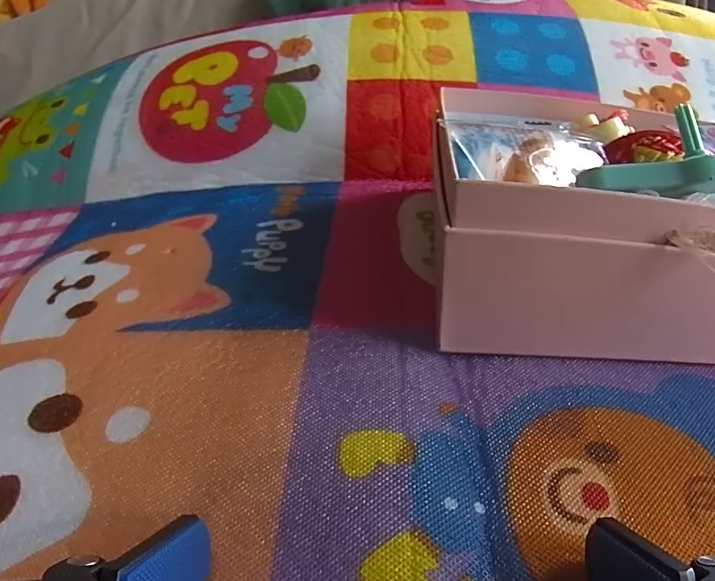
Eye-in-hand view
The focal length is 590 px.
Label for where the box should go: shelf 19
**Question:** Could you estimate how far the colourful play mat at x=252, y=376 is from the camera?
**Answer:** 0.21 metres

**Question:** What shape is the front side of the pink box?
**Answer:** The front side of the pink box is rectangular.

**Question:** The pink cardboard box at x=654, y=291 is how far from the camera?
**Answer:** 0.20 metres

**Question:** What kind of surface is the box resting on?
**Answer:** It is resting on a colourful mat printed with cartoon pictures.

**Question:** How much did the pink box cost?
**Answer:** I can't tell the price of the box from the photo.

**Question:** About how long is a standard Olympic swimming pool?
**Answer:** A standard Olympic swimming pool is 50 metres long.

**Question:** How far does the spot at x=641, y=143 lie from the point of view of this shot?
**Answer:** 0.26 metres

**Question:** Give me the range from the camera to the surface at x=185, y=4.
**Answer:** 1.04 metres

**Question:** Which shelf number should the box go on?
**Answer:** The box should go on shelf 19.

